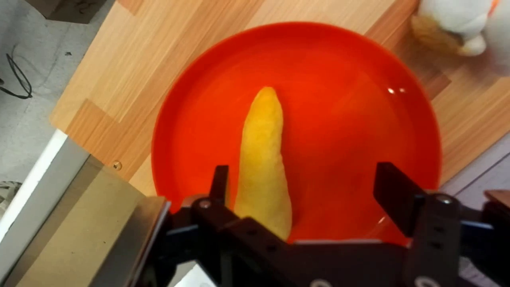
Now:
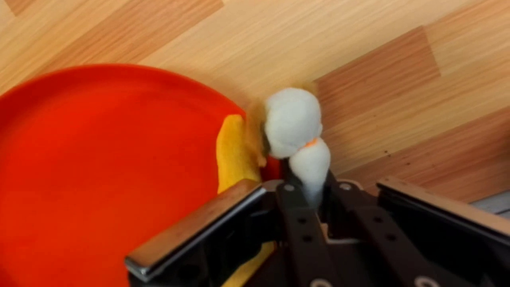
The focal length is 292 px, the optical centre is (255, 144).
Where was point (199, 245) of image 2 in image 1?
on the gripper
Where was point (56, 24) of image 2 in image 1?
[177, 11]
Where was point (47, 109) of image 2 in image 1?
[191, 92]
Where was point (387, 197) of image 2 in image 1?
on the gripper
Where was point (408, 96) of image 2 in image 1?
out of view
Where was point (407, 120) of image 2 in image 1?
out of view
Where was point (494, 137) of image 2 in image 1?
out of view
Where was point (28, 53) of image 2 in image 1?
[156, 51]
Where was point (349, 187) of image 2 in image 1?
on the gripper
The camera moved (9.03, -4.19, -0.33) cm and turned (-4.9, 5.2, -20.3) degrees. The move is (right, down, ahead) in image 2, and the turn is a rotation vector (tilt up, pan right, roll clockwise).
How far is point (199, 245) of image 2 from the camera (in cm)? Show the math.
In image 1: it moves with the camera, so can't triangulate
Depth: about 9.3 cm
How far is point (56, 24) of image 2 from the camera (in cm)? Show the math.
In image 1: (177, 11)
Lens distortion: small
With the camera's turn undone = (177, 11) rotated by (4.9, -5.2, 20.3) degrees = (204, -49)
Shift in x = 204 - 56 = 148 px
Pixels from centre = 204 - 255 = -51 px
Depth = (focal length * move right - pixels from centre * move ahead) / shift = (292 * 9.03 - (-51) * (-0.33)) / 148 = (2636.76 - 16.83) / 148 = 2619.93 / 148 = 17.7 cm
